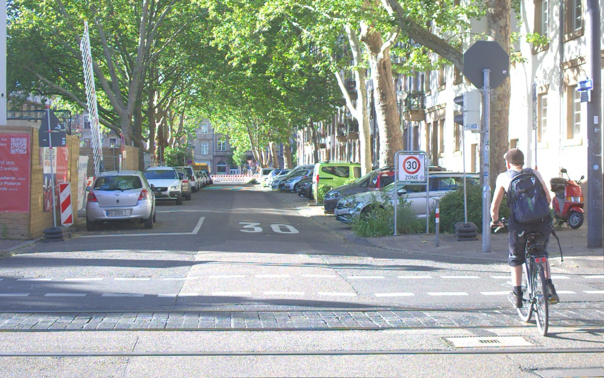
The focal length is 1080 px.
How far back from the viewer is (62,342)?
32.0ft

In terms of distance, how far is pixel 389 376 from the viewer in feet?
27.1

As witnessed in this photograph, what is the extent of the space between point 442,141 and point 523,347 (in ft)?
148

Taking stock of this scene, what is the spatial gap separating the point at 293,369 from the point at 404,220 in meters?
14.8

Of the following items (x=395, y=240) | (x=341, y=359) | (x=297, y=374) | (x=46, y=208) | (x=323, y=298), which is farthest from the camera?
(x=46, y=208)

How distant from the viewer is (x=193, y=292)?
14.0m

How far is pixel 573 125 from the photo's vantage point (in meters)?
32.9

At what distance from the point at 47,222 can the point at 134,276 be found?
9.28 m

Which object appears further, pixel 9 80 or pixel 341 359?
pixel 9 80

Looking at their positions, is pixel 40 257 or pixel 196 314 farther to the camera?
pixel 40 257

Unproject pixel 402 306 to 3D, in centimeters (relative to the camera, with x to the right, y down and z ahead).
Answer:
(124, 144, 1293)

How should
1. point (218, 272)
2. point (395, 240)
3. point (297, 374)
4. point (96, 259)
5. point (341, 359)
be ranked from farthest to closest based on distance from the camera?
point (395, 240) → point (96, 259) → point (218, 272) → point (341, 359) → point (297, 374)

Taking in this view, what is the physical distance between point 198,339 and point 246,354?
921 millimetres

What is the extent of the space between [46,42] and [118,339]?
60.4 meters

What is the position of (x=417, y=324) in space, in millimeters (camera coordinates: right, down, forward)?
(1229, 1439, 11246)

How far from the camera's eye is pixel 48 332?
416 inches

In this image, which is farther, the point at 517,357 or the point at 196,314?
the point at 196,314

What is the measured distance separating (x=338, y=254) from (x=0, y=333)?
33.5 feet

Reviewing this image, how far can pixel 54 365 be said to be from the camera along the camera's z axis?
8633mm

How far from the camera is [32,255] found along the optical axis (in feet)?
64.9

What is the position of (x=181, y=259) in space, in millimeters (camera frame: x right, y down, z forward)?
(-2092, 1289, 18954)

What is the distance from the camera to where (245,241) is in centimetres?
2273

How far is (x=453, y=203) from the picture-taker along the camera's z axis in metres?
24.0
